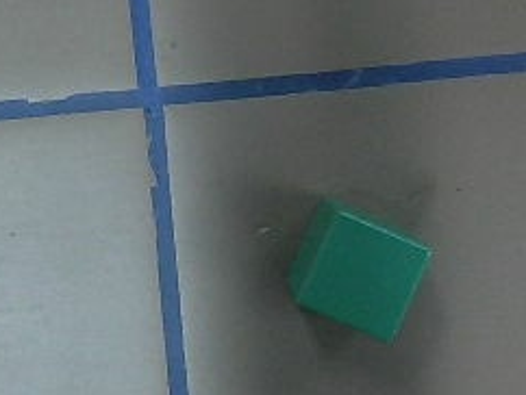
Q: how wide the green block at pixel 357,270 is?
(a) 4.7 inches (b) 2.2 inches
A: (b)
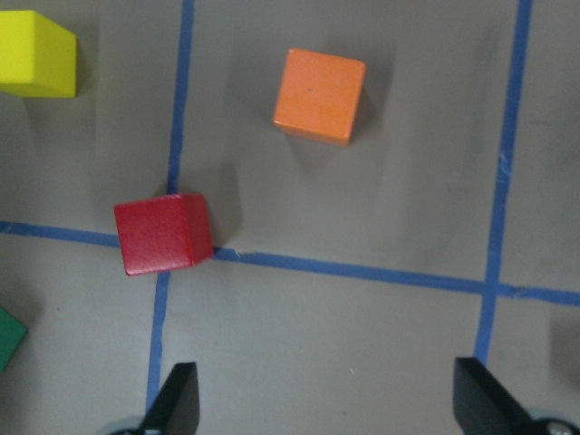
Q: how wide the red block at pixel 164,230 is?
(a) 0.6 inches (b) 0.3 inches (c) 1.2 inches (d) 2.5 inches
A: (d)
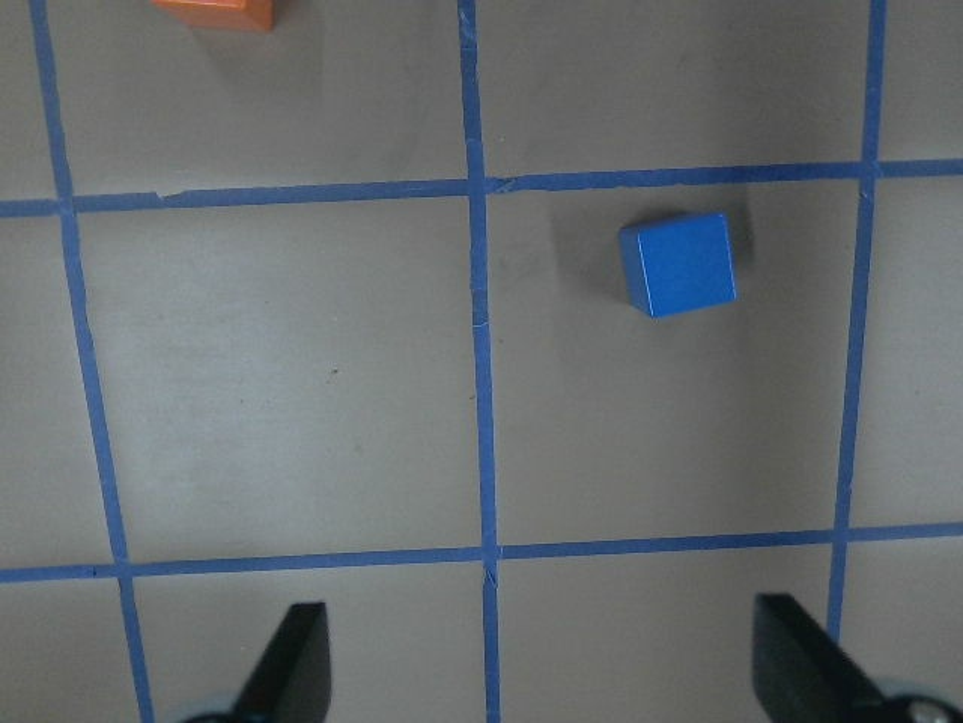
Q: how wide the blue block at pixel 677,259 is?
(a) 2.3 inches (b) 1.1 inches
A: (a)
